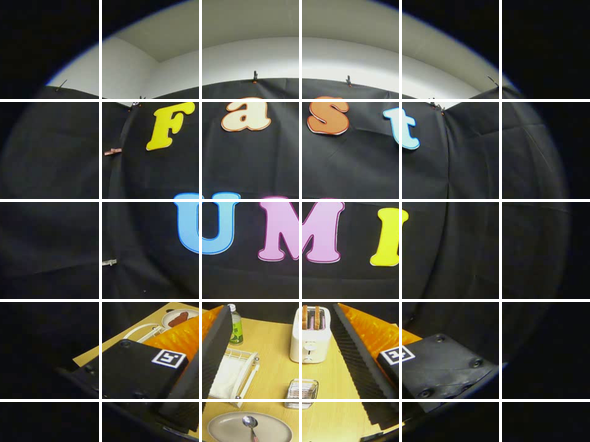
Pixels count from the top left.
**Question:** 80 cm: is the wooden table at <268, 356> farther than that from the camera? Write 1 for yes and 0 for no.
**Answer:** 0

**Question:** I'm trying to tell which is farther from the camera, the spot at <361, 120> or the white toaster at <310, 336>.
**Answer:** The spot at <361, 120>, it's more distant.

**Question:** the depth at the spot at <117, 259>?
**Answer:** It's about 78.0 cm away.

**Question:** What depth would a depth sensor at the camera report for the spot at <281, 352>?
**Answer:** It's about 56.6 cm away.

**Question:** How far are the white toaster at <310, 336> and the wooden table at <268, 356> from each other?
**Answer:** About 20.5 cm.

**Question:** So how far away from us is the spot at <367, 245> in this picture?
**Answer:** I'd say 85.7 cm.

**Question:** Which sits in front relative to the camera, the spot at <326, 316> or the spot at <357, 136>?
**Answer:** It's the spot at <326, 316>.

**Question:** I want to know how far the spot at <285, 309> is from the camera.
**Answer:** I'd estimate 84.7 cm.

